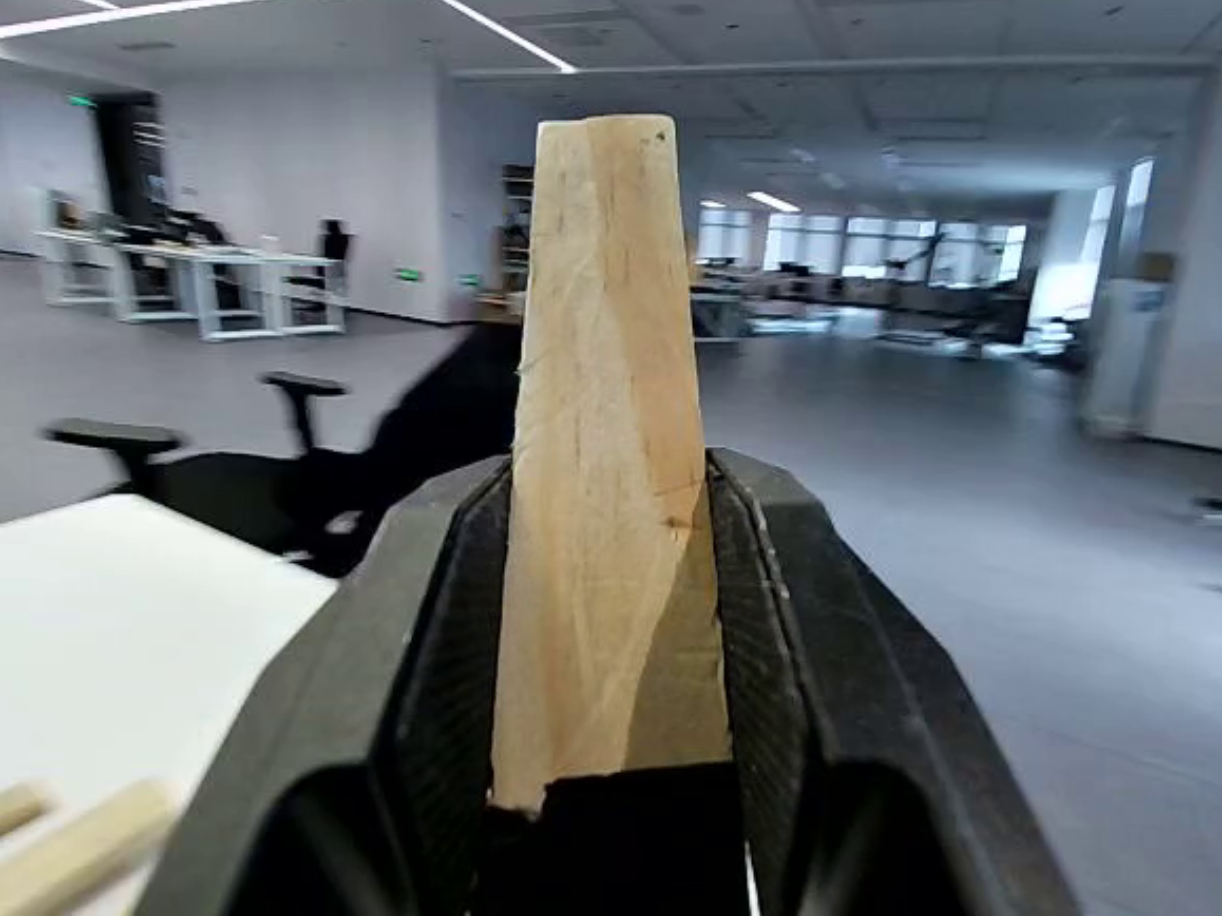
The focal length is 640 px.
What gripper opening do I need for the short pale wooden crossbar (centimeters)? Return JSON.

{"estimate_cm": 2.9}

